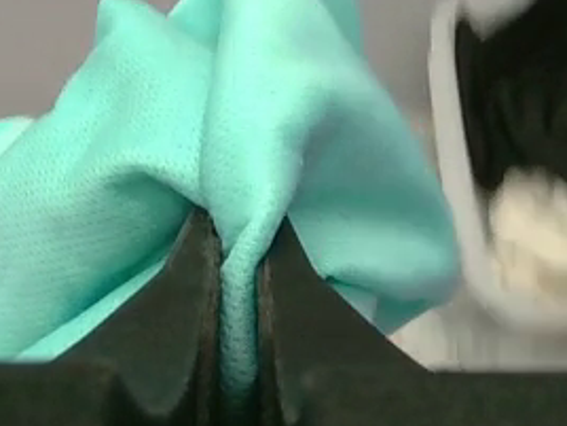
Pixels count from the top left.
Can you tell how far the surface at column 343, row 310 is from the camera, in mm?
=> 97 millimeters
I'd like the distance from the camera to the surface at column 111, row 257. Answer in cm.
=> 13.9 centimeters
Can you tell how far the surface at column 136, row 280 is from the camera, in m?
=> 0.141 meters
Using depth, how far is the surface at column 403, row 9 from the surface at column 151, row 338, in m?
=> 0.568 meters
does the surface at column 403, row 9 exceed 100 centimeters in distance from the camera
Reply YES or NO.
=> NO
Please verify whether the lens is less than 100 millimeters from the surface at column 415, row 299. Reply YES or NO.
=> NO
